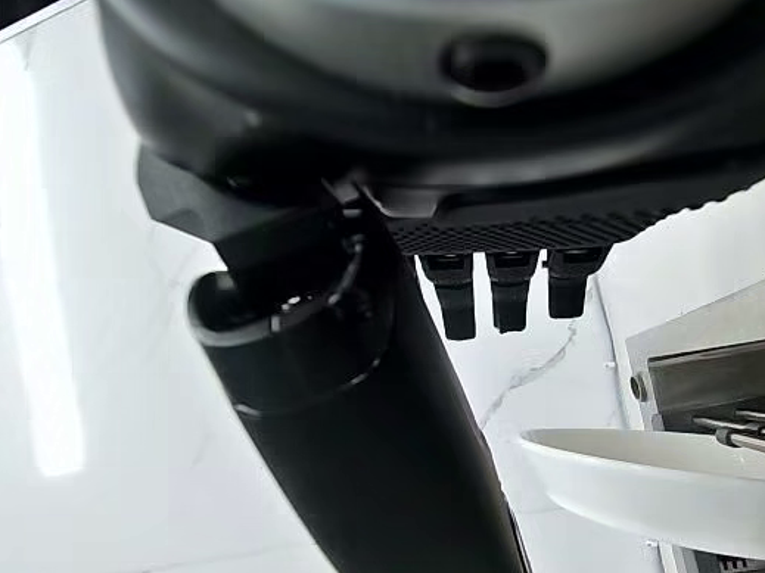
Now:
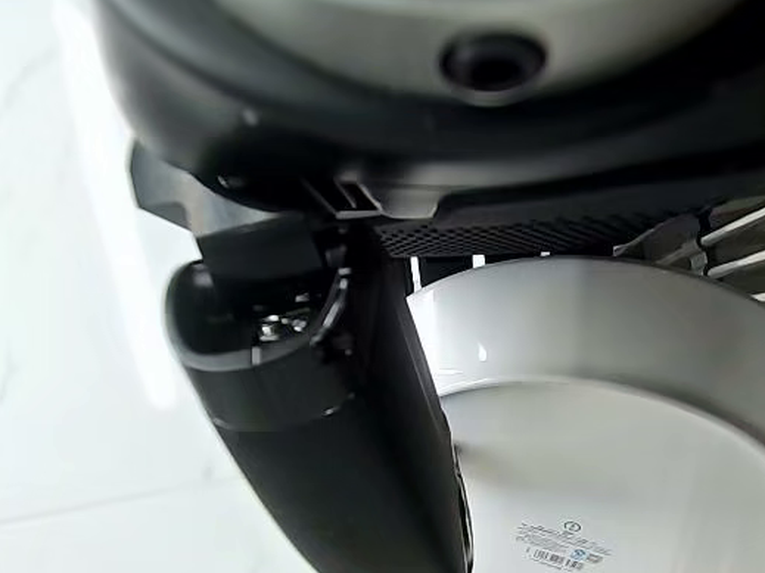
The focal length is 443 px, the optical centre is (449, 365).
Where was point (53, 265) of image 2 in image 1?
hidden
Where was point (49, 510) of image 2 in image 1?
[227, 550]
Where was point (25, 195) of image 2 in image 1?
hidden
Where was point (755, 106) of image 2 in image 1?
on the gripper
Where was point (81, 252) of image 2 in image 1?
hidden
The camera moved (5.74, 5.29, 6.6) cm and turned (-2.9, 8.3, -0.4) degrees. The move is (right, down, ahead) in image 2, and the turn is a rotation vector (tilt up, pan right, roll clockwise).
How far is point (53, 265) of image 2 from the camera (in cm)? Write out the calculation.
Same point in image 1: hidden, so can't triangulate
Depth ≈ 45.6 cm
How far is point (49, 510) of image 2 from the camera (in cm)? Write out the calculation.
Same point in image 1: (227, 550)
Lens distortion: small
Corrected for the turn = (227, 550) rotated by (2.9, -8.3, 0.4) degrees = (144, 537)
Shift in x = 144 - 49 = 95 px
Pixels from centre = 144 - 449 = -305 px
Depth = (focal length · move right - pixels from centre · move ahead) / shift = (443 · 5.74 - (-305) · 6.6) / 95 = (2542.82 - (-2013)) / 95 = 4555.82 / 95 = 48.0 cm
